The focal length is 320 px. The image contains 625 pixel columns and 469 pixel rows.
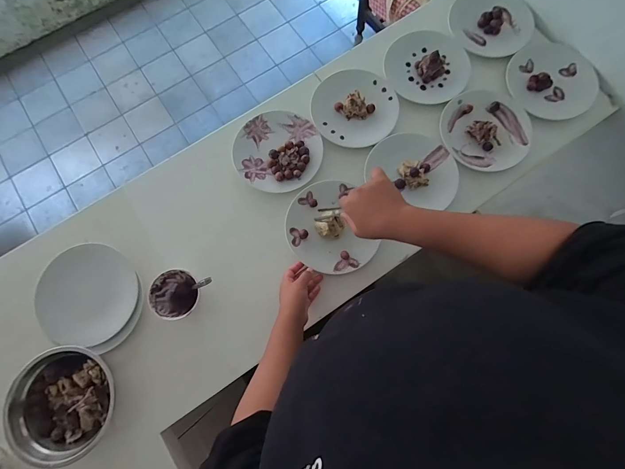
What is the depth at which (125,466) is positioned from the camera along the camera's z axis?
61.8 cm

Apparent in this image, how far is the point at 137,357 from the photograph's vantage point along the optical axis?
66.3 centimetres

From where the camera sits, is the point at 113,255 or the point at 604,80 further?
the point at 604,80

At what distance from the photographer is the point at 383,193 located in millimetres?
476

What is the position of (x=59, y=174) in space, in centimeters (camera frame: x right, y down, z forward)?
(-136.8, -32.6, 172.6)

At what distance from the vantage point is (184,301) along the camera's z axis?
26.19 inches

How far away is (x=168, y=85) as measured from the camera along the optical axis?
1803 millimetres

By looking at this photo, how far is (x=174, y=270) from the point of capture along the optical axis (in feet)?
2.108

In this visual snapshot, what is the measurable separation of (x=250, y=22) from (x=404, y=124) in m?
1.649

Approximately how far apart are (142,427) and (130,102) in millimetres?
1752

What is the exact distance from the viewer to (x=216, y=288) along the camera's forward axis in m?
0.778

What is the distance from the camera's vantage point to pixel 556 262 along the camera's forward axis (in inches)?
13.82

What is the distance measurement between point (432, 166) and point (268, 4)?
1852 millimetres

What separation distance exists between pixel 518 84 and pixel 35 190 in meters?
2.201

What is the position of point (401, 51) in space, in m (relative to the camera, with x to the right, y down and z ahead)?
(0.230, -0.471, 0.819)

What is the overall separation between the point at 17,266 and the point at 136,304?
10.90 inches

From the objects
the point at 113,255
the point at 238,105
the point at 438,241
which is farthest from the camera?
the point at 238,105

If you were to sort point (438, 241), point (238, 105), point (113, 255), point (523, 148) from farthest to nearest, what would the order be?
point (238, 105) > point (523, 148) > point (113, 255) > point (438, 241)

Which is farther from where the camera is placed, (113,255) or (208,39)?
(208,39)

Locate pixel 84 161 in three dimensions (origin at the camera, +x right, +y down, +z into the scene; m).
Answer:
(-1.232, -0.396, 1.730)

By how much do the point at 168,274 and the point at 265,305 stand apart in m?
0.269

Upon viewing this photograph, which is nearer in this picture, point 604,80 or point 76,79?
point 604,80

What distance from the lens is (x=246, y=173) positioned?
72.9 cm
